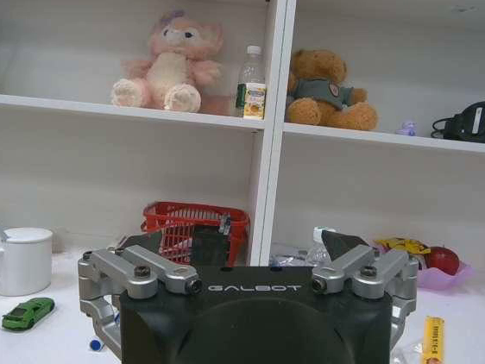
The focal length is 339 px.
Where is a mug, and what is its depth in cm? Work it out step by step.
Pixel: (21, 260)
Endpoints: (12, 296), (20, 227)
Apparent span = √((20 - 12)² + (296 - 227)²) = 69 px
Physical span ≈ 11.4 cm
Depth = focal length · physical span / apparent span = 339 · 11.4 / 69 = 56.0 cm
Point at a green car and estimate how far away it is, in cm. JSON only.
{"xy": [28, 312], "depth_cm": 47.9}
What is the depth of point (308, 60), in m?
0.835
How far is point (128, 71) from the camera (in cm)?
81.1
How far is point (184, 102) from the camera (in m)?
0.699
